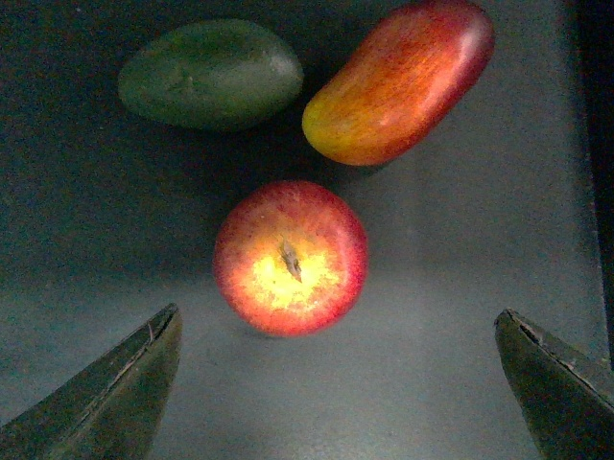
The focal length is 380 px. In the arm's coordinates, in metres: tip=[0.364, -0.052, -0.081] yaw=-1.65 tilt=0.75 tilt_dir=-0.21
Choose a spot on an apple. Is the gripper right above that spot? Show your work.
Apple: pixel (291, 259)
Going straight down, the gripper lands at: (305, 318)
Error right in the picture ≈ -0.008 m
Error up in the picture ≈ 0.025 m
Picture right, in the arm's axes = (cos(yaw), sin(yaw)) = (cos(-1.65), sin(-1.65)) = (-0.079, -0.997)
Picture up, in the arm's axes = (-sin(yaw), cos(yaw)) = (0.997, -0.079)
Move = error right × picture right + error up × picture up = -0.008 × (-0.079, -0.997) + 0.025 × (0.997, -0.079) = (0.026, 0.006) m
New position = tip + move = (0.364, -0.052) + (0.026, 0.006) = (0.390, -0.046) m
Length of the move = √(0.026² + 0.006²) = 0.027 m
Lined up (within 0.02 m)? 0.027 ≥ 0.02, so no
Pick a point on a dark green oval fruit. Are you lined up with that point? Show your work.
Dark green oval fruit: pixel (210, 75)
Going straight down, the gripper lands at: (305, 318)
Error right in the picture ≈ -0.050 m
Error up in the picture ≈ 0.118 m
Picture right, in the arm's axes = (cos(yaw), sin(yaw)) = (cos(-1.65), sin(-1.65)) = (-0.079, -0.997)
Picture up, in the arm's axes = (-sin(yaw), cos(yaw)) = (0.997, -0.079)
Move = error right × picture right + error up × picture up = -0.050 × (-0.079, -0.997) + 0.118 × (0.997, -0.079) = (0.122, 0.041) m
New position = tip + move = (0.364, -0.052) + (0.122, 0.041) = (0.486, -0.011) m
Length of the move = √(0.122² + 0.041²) = 0.129 m
Lined up (within 0.02 m)? 0.129 ≥ 0.02, so no
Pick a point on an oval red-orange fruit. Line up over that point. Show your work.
Oval red-orange fruit: pixel (398, 80)
Going straight down, the gripper lands at: (305, 318)
Error right in the picture ≈ 0.046 m
Error up in the picture ≈ 0.120 m
Picture right, in the arm's axes = (cos(yaw), sin(yaw)) = (cos(-1.65), sin(-1.65)) = (-0.079, -0.997)
Picture up, in the arm's axes = (-sin(yaw), cos(yaw)) = (0.997, -0.079)
Move = error right × picture right + error up × picture up = 0.046 × (-0.079, -0.997) + 0.120 × (0.997, -0.079) = (0.116, -0.055) m
New position = tip + move = (0.364, -0.052) + (0.116, -0.055) = (0.480, -0.107) m
Length of the move = √(0.116² + (-0.055)²) = 0.128 m
Lined up already (within 0.02 m)? 0.128 ≥ 0.02, so no
